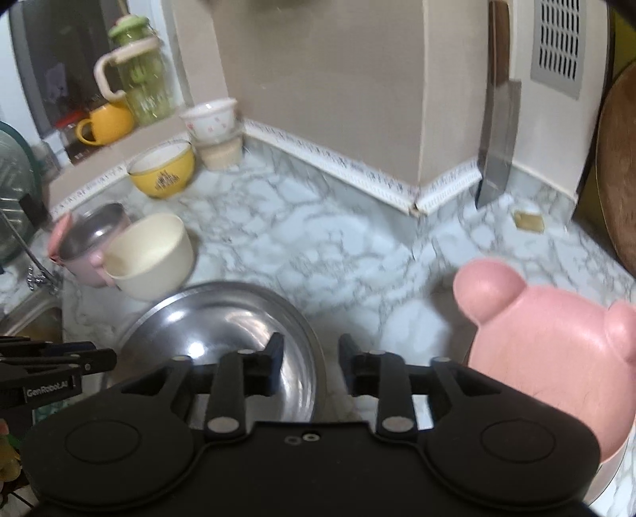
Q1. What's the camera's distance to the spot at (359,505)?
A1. 3.6cm

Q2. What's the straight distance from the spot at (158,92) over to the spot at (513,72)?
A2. 63.7cm

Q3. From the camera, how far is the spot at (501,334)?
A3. 20.8cm

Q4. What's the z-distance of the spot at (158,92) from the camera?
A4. 46.4cm

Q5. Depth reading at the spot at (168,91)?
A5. 51.9cm

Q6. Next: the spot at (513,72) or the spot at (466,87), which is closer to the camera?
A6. the spot at (466,87)

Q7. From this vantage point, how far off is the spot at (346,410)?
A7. 22.0cm

